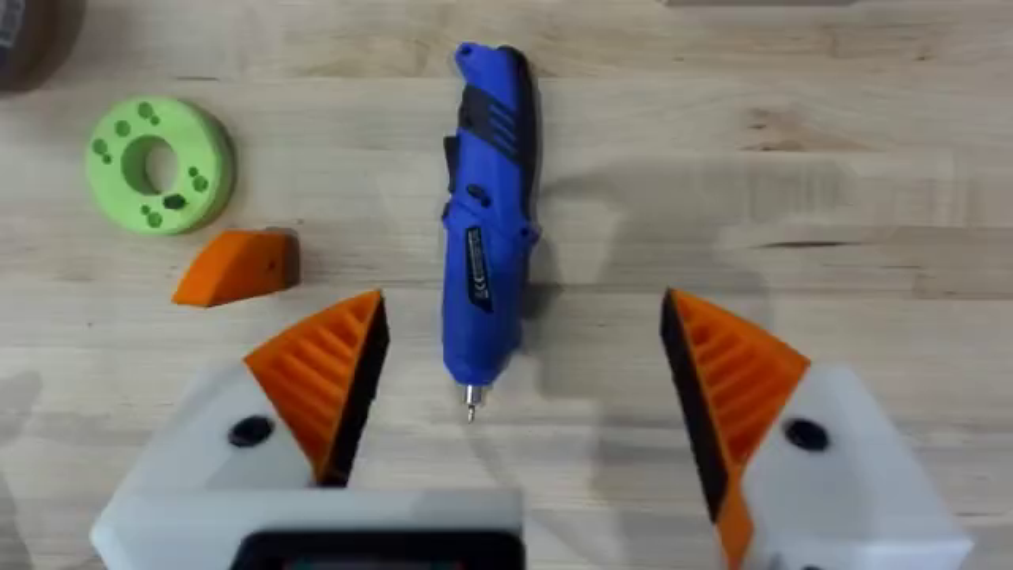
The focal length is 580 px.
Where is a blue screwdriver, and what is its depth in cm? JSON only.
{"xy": [491, 206], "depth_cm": 33.5}
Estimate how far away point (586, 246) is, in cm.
37.4
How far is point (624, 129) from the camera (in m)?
0.367
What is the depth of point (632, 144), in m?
0.367
